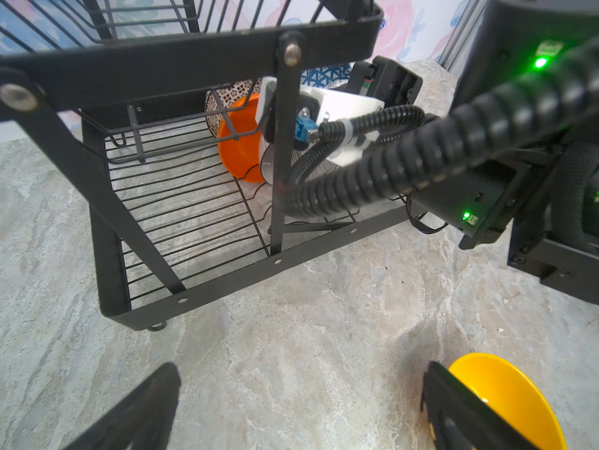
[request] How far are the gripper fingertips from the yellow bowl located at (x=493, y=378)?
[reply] 25.9 cm
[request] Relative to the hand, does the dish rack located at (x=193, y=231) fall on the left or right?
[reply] left
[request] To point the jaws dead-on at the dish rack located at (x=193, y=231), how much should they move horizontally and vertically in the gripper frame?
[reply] left by 13.7 cm / down by 6.2 cm
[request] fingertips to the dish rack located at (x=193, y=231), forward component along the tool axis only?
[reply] 23.3 cm
